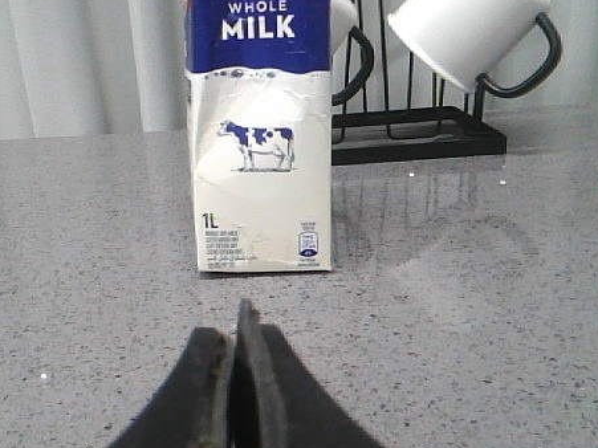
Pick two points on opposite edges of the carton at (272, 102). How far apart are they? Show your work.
True span ≈ 7.0 cm
Edge pixels: (187, 102), (329, 102)
Apparent span = 329 - 187 = 142 px
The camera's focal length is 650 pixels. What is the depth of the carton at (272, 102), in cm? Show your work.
Depth = focal length · true span / apparent span = 650 · 7.0 / 142 = 32.0 cm
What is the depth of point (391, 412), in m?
0.250
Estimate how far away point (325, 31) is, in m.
0.312
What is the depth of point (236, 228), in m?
0.350
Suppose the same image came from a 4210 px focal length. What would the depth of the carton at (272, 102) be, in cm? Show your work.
Depth = focal length · true span / apparent span = 4210 · 7.0 / 142 = 207.5 cm
